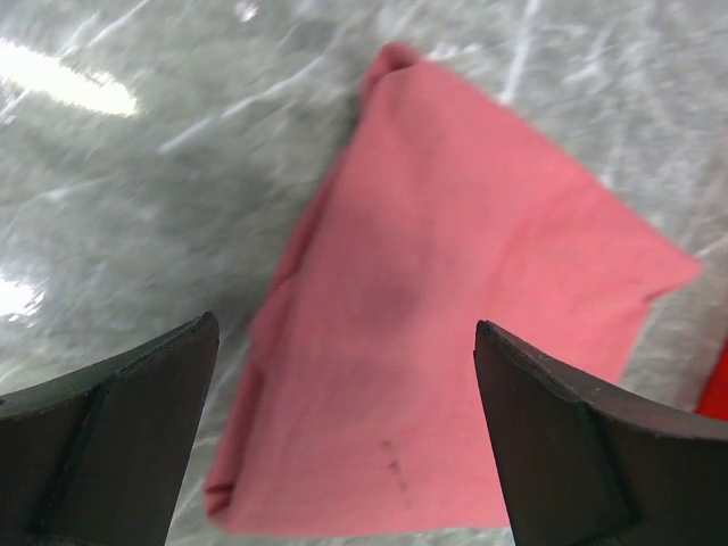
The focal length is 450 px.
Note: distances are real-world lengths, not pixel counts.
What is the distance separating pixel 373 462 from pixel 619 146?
0.869ft

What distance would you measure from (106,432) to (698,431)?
0.100 m

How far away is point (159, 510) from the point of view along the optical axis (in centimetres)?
10.9

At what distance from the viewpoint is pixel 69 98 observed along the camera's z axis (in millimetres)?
161

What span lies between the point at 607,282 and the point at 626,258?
18mm

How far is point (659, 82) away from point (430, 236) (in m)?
0.232

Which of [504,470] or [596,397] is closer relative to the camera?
[596,397]

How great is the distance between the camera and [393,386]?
0.220 m

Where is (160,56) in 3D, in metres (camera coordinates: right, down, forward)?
(-0.078, -0.085, 0.170)

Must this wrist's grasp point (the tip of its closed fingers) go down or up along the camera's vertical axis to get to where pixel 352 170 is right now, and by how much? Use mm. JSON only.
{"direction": "up", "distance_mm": 63}

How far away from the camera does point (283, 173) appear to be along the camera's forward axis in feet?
0.669

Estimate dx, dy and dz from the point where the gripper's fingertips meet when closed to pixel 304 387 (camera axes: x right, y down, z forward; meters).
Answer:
(-0.020, 0.031, 0.047)

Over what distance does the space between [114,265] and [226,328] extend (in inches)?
2.19

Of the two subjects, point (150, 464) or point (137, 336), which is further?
point (137, 336)

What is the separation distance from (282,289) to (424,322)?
72 mm

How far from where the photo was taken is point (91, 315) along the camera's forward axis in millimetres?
182

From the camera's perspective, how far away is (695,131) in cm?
34.3

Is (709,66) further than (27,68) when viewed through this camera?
Yes

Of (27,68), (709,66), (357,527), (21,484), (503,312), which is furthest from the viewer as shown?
(709,66)

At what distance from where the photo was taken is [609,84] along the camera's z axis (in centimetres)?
28.6

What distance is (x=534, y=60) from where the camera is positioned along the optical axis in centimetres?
25.3

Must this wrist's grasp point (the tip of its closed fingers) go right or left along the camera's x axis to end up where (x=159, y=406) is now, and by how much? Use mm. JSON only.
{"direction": "left", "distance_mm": 44}

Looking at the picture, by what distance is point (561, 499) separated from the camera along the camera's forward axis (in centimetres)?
8.4

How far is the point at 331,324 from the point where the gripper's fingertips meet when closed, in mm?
48

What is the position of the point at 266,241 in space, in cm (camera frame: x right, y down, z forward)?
(-4.5, -1.6, 20.8)

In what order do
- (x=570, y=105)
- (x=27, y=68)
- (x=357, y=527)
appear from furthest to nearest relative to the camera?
(x=570, y=105), (x=357, y=527), (x=27, y=68)

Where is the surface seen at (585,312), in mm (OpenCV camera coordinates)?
(145, 24, 289)
